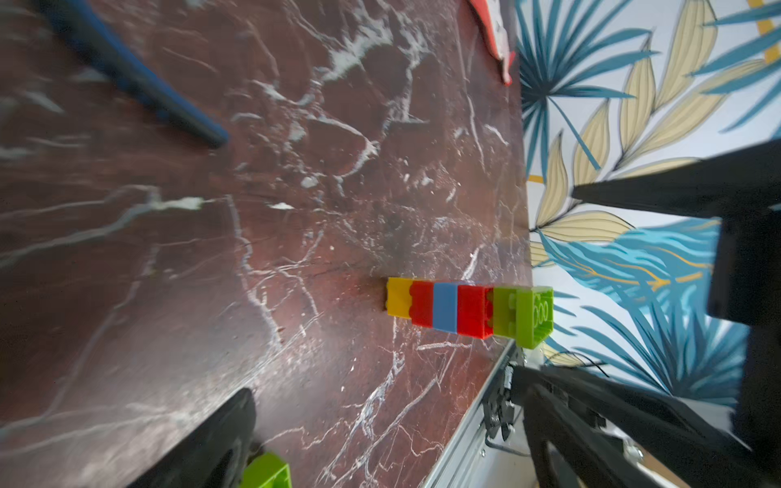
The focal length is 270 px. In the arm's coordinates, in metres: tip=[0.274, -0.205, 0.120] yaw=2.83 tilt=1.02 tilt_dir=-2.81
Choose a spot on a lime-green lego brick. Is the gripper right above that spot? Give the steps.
Lime-green lego brick: pixel (269, 471)
Spot straight below the gripper: (248, 344)
Gap right in the picture ≈ 0.004 m
Gap up in the picture ≈ -0.063 m
Picture right, in the arm's axes = (cos(yaw), sin(yaw)) = (cos(2.83), sin(2.83)) = (-0.952, 0.307)
Picture up, in the arm's axes = (-sin(yaw), cos(yaw)) = (-0.307, -0.952)
Move = gap right × picture right + gap up × picture up = 0.004 × (-0.952, 0.307) + (-0.063) × (-0.307, -0.952) = (0.016, 0.061) m
Target = tip + move = (0.274, -0.205) + (0.016, 0.061) = (0.290, -0.144) m
Distance to move = √(0.016² + 0.061²) = 0.063 m
Lined up (within 0.02 m)? 0.063 ≥ 0.02, so no
